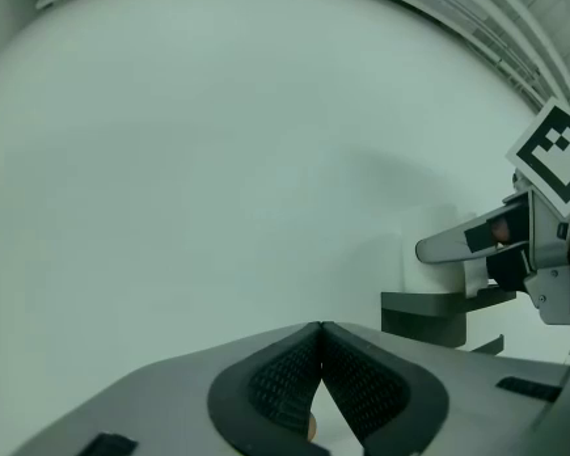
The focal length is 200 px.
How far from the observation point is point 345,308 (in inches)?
8.47

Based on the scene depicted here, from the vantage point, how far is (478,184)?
286mm

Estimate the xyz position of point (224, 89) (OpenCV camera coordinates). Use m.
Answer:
(-0.099, -0.212, 0.271)

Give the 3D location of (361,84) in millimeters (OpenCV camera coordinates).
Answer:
(133, -271, 303)

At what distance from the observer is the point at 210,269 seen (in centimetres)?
21.2

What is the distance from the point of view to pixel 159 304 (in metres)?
0.198

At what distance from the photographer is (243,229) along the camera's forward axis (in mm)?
225

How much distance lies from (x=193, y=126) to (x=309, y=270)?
0.808 feet

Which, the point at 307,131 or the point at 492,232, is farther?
the point at 307,131

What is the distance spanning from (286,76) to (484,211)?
0.453 metres

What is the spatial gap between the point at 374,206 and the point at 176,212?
0.248 meters

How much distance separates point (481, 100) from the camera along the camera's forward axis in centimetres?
37.7

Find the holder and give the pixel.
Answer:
(423,317)

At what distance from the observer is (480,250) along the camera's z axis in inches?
4.39

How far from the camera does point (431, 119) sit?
30.6 cm

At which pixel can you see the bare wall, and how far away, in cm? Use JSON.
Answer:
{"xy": [308, 267], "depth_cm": 22.2}

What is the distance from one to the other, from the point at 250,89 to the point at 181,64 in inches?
6.12

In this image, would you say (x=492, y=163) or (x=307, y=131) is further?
(x=492, y=163)

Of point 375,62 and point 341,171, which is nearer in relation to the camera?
point 341,171
